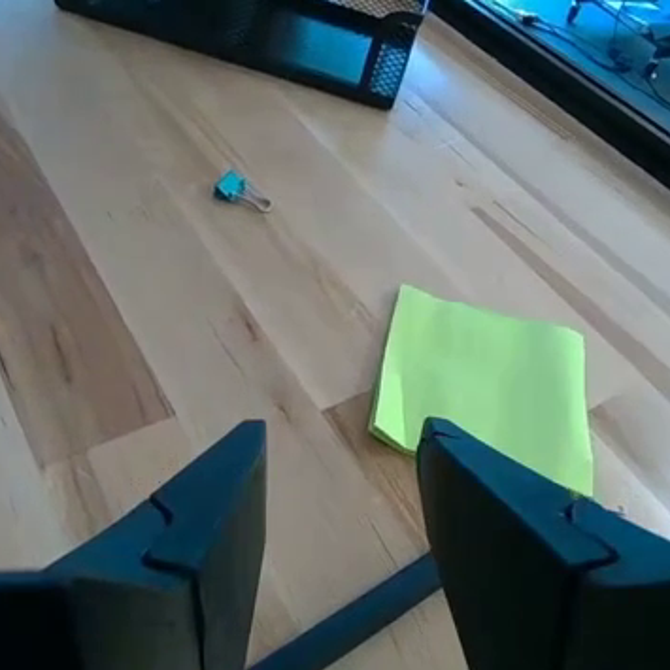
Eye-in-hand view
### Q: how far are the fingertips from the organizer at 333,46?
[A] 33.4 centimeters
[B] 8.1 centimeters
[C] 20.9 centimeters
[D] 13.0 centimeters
[A] 33.4 centimeters

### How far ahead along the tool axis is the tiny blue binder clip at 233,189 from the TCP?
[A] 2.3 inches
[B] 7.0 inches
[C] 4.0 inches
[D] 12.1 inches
[B] 7.0 inches

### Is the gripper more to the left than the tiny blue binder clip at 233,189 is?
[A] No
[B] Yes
[A] No

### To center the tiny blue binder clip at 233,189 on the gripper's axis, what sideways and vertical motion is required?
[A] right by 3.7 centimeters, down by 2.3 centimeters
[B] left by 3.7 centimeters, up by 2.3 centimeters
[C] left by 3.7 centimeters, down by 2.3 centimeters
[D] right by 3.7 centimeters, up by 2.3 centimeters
[B] left by 3.7 centimeters, up by 2.3 centimeters

